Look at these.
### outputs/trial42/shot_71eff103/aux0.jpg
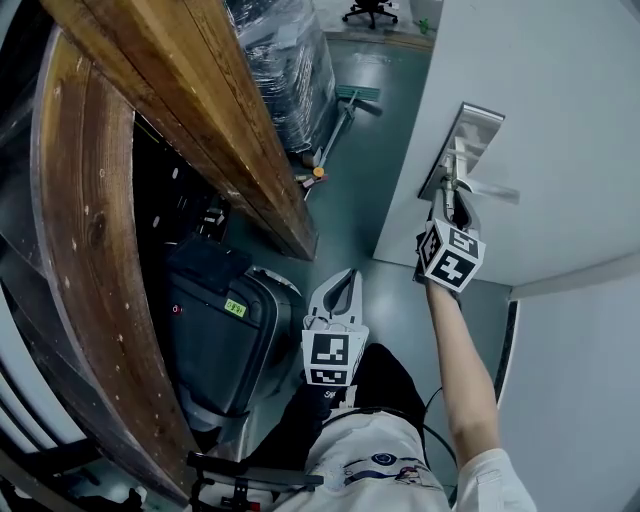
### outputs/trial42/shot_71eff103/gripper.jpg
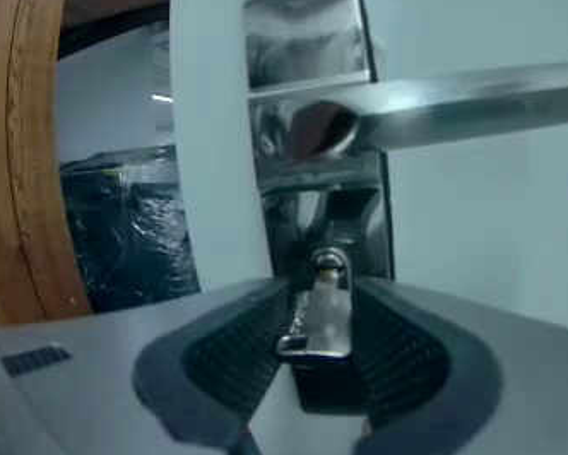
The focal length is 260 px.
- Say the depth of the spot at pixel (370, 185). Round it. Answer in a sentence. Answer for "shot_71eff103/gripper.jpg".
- The camera sees the spot at pixel (370, 185) at a depth of 11 cm.
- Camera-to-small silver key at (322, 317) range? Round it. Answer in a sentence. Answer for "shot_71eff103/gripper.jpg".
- In camera coordinates, the small silver key at (322, 317) has a depth of 11 cm.
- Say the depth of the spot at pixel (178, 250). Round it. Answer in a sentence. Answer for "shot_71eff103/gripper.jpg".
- The distance from the camera to the spot at pixel (178, 250) is 78 cm.
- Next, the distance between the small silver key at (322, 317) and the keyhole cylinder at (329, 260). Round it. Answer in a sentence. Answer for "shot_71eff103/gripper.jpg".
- The estimated distance from the keyhole cylinder at (329, 260) to the small silver key at (322, 317) is 3 cm.
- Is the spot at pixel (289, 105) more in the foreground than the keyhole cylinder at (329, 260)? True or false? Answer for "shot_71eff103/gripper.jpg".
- true
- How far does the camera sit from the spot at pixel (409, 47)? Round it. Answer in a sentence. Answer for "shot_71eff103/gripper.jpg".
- The depth at the spot at pixel (409, 47) is 9 cm.
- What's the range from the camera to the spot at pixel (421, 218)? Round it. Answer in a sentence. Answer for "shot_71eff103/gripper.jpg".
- The camera sees the spot at pixel (421, 218) at a depth of 12 cm.
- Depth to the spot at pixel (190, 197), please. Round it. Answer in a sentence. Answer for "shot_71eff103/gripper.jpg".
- The spot at pixel (190, 197) is at a depth of 15 cm.
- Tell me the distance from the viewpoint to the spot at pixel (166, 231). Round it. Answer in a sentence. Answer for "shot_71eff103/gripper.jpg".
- From the lens, the spot at pixel (166, 231) is about 76 cm away.
